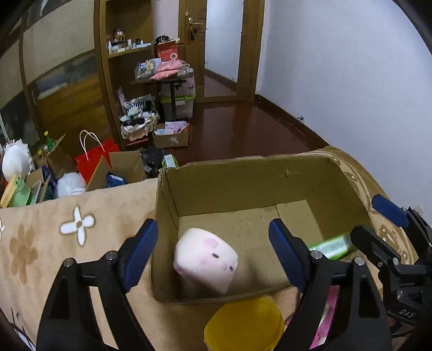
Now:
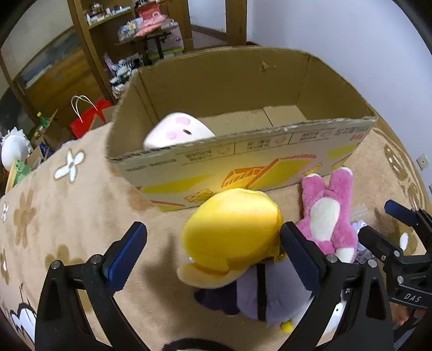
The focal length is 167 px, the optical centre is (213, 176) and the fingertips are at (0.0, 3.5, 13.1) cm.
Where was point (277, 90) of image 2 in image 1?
[292, 190]
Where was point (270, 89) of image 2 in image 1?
[286, 190]
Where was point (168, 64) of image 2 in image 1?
[195, 169]
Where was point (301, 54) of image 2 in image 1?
[322, 159]
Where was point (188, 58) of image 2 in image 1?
[216, 164]
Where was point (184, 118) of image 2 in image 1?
[212, 241]
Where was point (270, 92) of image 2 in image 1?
[286, 192]
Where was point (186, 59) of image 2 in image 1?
[215, 166]
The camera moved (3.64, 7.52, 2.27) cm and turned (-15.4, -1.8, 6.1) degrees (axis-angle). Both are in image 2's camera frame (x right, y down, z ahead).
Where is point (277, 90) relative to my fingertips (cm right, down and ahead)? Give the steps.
Same point in image 1: (292, 190)
Lens distortion: too large to triangulate
Depth by eye ≈ 22.0 cm
Right of the camera ≈ 9.9 cm
Down from the camera ≈ -13.3 cm
From the fingertips = (right, down, depth) − fingertips = (9.9, -13.3, 22.0) − (0.0, 3.5, 13.1) = (9.9, -16.8, 8.9) cm
Is that point where the fingertips would close? no
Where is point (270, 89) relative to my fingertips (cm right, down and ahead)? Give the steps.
Same point in image 1: (286, 190)
Lens distortion: too large to triangulate
Depth by eye ≈ 21.7 cm
Right of the camera ≈ 8.6 cm
Down from the camera ≈ -13.1 cm
From the fingertips = (right, down, depth) − fingertips = (8.6, -13.1, 21.7) − (0.0, 3.5, 13.1) = (8.6, -16.6, 8.6) cm
Is that point where the fingertips would close? no
